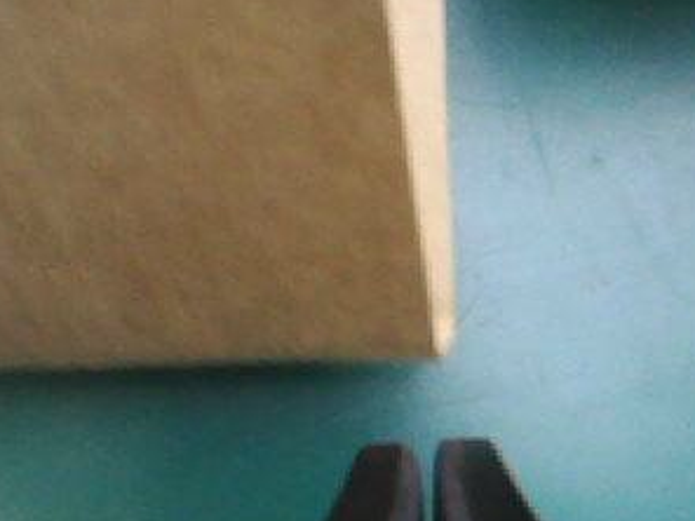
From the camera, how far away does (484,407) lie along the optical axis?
181mm

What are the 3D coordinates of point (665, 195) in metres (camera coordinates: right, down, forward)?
(0.051, -0.010, 0.184)

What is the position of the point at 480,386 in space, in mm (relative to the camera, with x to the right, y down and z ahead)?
(21, 20, 181)

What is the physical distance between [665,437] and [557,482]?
0.061ft

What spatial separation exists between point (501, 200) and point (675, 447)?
0.155 ft

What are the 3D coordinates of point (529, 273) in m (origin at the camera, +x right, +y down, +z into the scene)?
(0.029, 0.002, 0.182)

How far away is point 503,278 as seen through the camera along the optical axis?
18.2 cm

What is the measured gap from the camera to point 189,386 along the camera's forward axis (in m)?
0.18

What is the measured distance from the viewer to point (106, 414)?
18.0 cm

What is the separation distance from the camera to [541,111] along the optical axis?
0.606ft

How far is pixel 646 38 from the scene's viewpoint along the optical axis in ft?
0.61

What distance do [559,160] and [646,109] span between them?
0.02 metres

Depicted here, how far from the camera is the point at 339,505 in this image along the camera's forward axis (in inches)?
4.03

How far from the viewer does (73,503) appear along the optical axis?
0.18 metres

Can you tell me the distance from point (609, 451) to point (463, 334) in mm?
29

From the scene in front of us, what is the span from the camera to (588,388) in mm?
181

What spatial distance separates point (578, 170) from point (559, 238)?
1.2 cm
